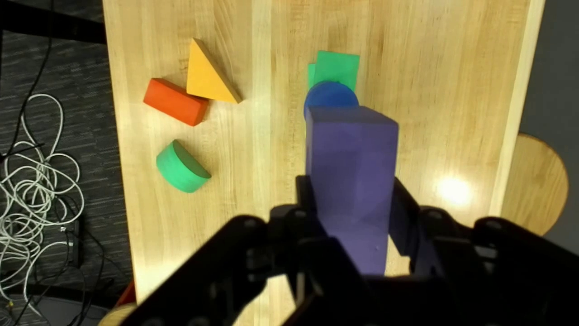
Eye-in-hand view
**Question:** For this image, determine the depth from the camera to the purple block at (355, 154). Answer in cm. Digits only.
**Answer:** 15.5

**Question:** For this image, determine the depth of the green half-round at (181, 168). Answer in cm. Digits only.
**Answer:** 47.7

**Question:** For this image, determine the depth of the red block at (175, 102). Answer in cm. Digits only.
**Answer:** 45.3

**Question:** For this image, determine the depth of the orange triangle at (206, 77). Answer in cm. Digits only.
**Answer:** 44.6

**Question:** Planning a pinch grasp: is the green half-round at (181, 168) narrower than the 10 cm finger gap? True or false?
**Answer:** true

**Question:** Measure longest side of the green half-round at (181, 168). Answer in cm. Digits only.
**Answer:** 7.7

